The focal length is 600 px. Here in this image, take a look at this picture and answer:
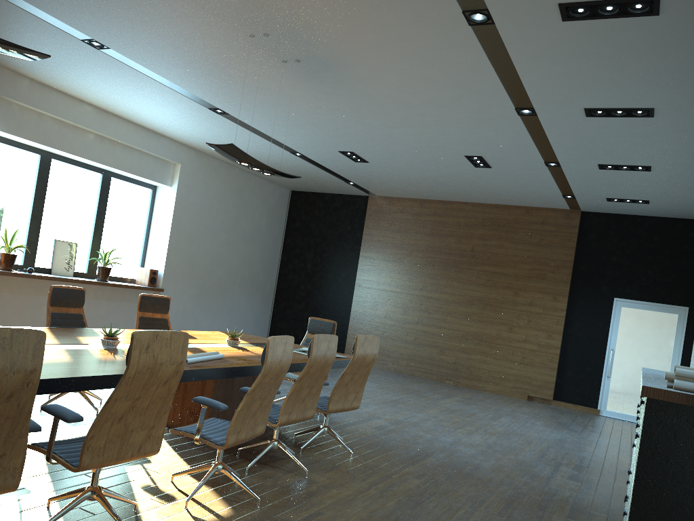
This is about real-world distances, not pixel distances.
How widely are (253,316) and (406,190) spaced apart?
449cm

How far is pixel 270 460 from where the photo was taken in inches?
196

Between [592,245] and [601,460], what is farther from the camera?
[592,245]

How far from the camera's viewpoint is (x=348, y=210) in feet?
44.5

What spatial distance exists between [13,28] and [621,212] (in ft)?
32.2

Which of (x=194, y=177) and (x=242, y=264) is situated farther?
(x=242, y=264)

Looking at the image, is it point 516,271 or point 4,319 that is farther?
point 516,271

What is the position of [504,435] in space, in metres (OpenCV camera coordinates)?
(2.00, 1.87, 7.61)

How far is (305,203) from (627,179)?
7443mm

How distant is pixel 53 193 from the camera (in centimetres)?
934

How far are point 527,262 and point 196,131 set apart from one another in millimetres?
6577

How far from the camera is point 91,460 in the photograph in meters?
2.99

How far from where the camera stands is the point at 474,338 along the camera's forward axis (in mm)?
11991

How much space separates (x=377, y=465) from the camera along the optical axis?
5.33 metres

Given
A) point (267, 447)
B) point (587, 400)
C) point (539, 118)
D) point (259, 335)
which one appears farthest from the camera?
point (259, 335)

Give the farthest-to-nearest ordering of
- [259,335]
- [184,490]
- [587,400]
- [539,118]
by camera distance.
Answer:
[259,335] > [587,400] > [539,118] > [184,490]

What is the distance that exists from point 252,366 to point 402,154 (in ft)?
18.0

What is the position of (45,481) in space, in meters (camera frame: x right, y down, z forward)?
(-1.90, 1.22, 3.78)

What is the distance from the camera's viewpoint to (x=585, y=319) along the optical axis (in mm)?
11206

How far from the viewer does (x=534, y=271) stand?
11578 millimetres

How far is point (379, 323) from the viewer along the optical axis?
42.4ft

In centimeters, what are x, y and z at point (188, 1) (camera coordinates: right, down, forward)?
(-136, -244, 512)

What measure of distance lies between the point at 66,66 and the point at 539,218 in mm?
8444
